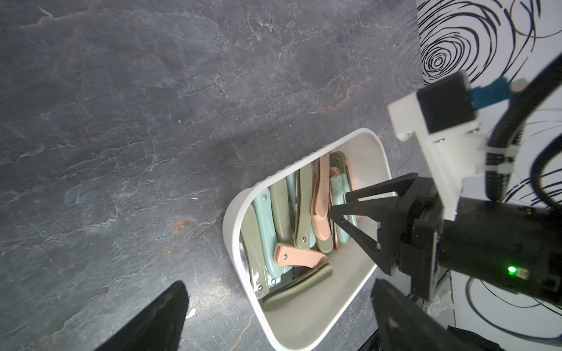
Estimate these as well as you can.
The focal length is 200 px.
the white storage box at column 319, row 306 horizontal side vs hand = right
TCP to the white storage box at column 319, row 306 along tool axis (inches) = 2.9
